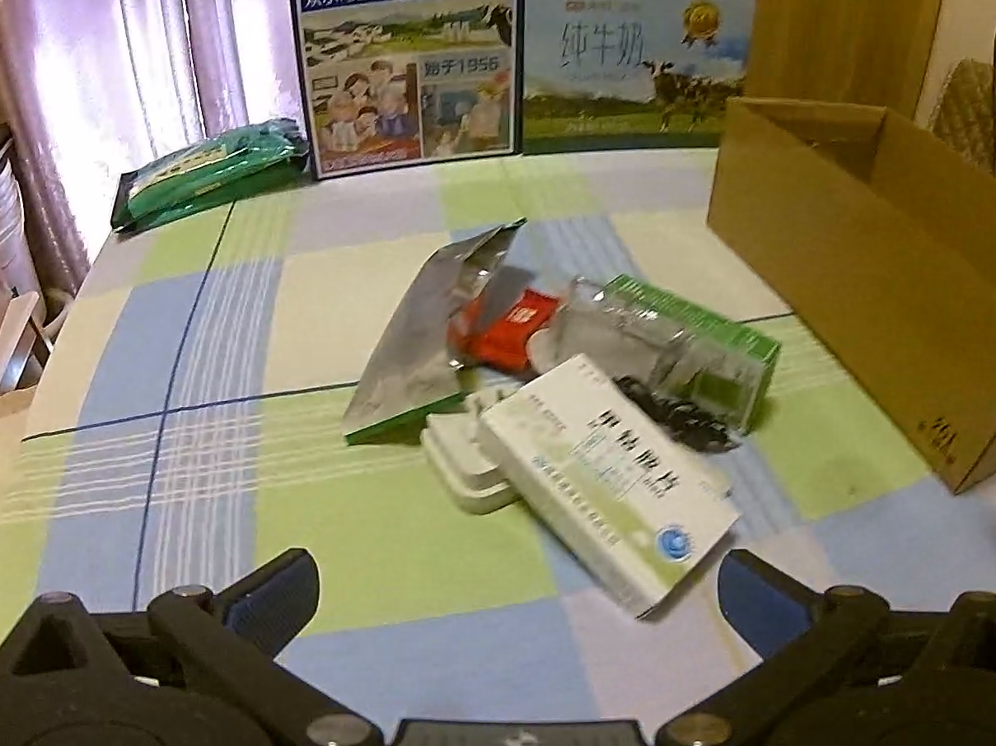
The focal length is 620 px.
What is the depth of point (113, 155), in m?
1.197
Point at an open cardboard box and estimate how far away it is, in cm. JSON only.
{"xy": [895, 291], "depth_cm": 33.4}
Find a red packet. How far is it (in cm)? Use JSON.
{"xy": [508, 328], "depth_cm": 39.6}
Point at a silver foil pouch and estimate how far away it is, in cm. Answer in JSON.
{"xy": [435, 341], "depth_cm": 32.9}
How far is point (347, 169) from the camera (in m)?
0.587
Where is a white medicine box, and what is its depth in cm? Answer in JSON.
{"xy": [607, 481], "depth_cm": 28.2}
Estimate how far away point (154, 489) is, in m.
0.318
